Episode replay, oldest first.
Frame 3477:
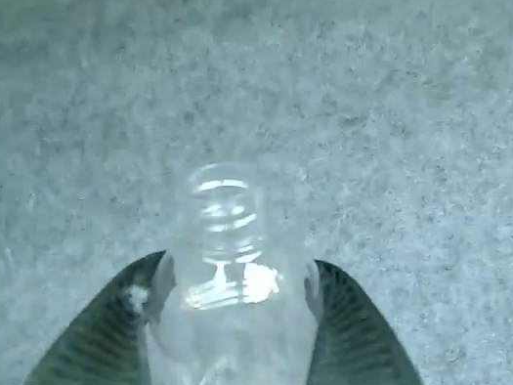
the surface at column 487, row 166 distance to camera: 0.243 m
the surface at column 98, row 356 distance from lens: 0.086 m
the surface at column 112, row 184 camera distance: 0.233 m
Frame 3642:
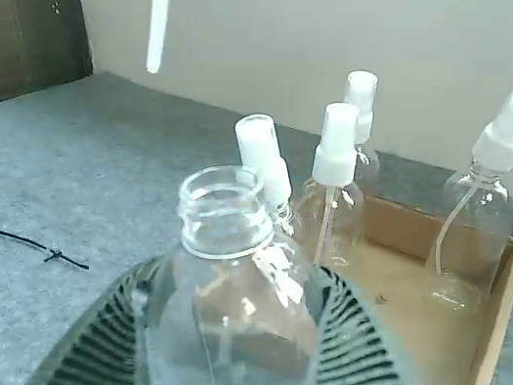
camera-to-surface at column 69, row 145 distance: 0.514 m
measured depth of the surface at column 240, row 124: 0.201 m
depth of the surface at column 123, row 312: 0.100 m
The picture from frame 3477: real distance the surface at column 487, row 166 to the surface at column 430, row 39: 0.076 m
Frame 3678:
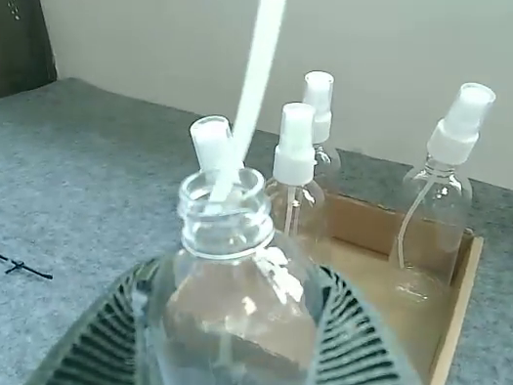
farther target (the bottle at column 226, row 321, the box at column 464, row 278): the box
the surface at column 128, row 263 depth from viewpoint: 0.342 m
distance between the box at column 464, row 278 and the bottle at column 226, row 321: 0.214 m
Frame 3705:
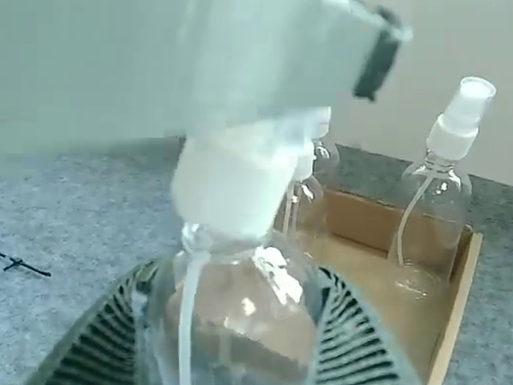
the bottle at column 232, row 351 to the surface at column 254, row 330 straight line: 0.007 m
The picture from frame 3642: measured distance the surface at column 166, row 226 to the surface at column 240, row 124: 0.201 m
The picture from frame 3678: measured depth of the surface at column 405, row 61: 0.429 m
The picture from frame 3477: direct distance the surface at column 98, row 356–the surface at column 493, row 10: 0.257 m
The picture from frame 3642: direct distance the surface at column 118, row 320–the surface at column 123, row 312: 0.003 m
